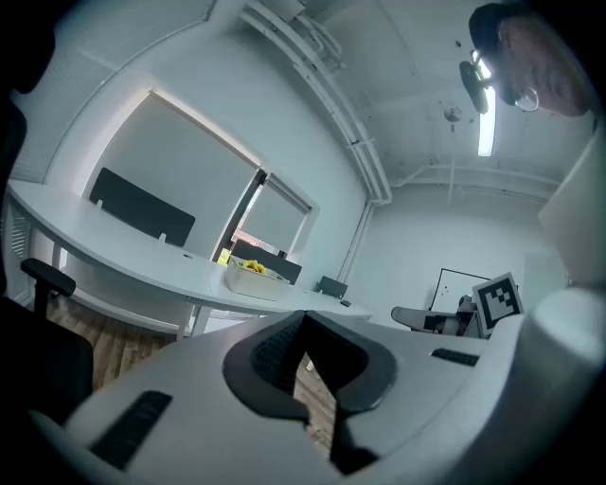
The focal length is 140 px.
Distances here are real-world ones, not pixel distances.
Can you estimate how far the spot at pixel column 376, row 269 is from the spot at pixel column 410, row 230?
About 93 centimeters.
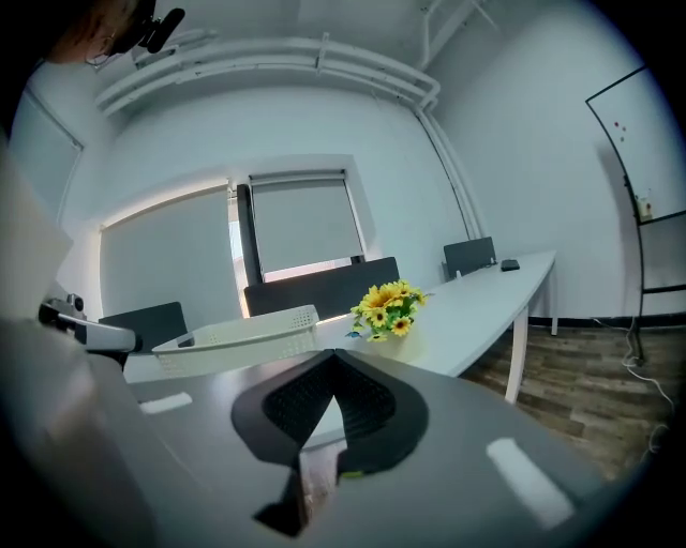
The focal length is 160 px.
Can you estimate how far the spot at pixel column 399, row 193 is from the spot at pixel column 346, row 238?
About 51 centimeters.
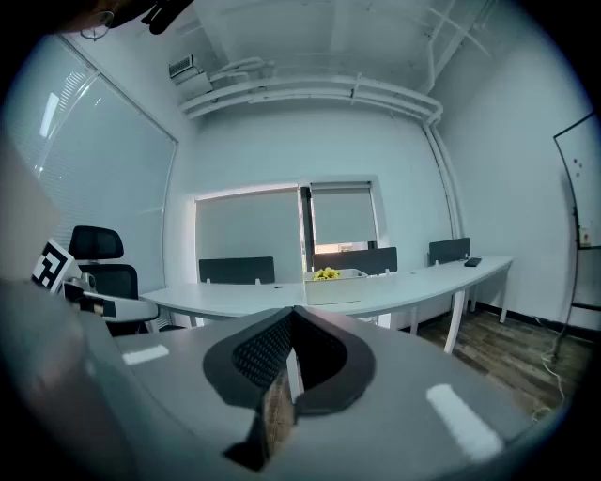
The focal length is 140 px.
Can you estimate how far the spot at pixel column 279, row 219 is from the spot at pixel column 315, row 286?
About 89 centimeters.
